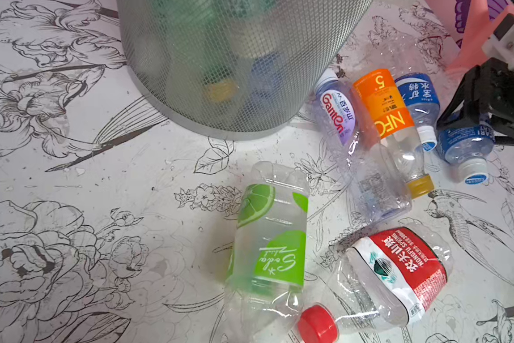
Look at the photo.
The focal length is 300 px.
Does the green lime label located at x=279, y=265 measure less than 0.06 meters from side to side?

Yes.

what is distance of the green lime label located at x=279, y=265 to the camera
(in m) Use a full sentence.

From the look of it, the green lime label located at x=279, y=265 is 0.228 meters from the camera.

